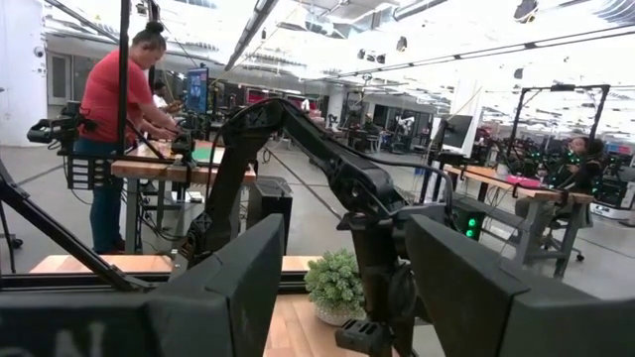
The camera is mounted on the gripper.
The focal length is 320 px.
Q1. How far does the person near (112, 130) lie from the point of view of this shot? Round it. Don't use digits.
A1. One hundred eighty-nine centimetres.

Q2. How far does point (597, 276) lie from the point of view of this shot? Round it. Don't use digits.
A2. Three hundred twenty-four centimetres.

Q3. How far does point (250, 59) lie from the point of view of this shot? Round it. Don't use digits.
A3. Five hundred twenty-nine centimetres.

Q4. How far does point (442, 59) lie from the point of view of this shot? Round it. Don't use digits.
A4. Four hundred ninety-four centimetres.

